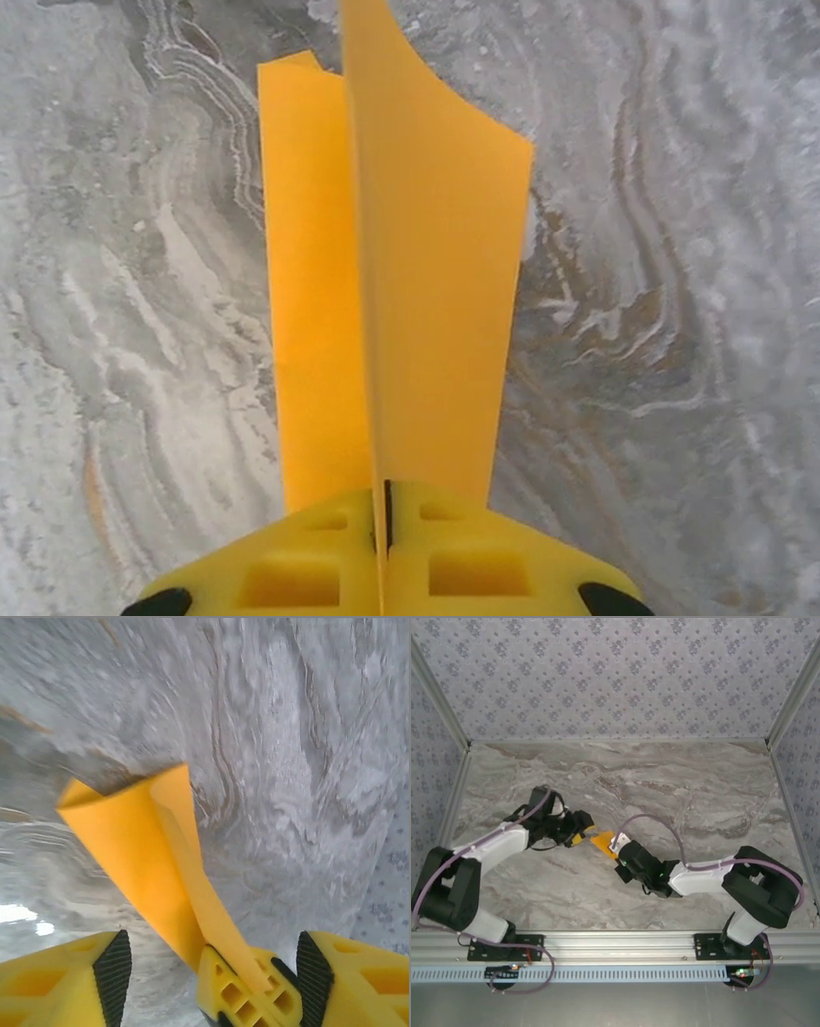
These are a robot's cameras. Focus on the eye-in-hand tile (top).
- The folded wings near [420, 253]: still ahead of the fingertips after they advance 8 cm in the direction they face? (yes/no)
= No.
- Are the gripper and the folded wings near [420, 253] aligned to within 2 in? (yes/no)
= Yes.
